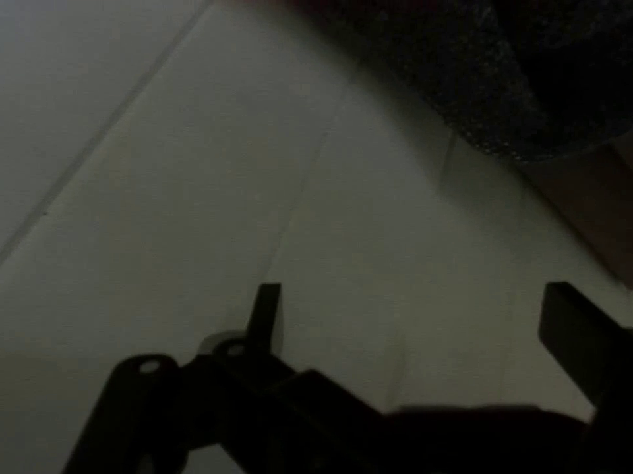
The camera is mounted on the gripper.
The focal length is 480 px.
What's the distance from my viewpoint to pixel (355, 156)? Measure in mm. Answer in a sentence. The depth is 267 millimetres.
Is it more than 80 millimetres from the camera to pixel (204, 328)? Write 1 for yes and 0 for no. 1
Does the camera see pixel (398, 118) from a shorter distance than pixel (66, 88)? Write 1 for yes and 0 for no. 0
how far away is pixel (278, 218) from the camera in this shot
Measure in mm. Tell me briefly. Looks like 226 millimetres.
Between pixel (197, 108) and pixel (333, 174), which is further from where the shot was taken? Answer in a sentence. Pixel (333, 174) is further away.
What's the straight distance from pixel (66, 88) over to pixel (398, 118)? Measure in mm. Answer in a sentence. It comes to 184 millimetres.
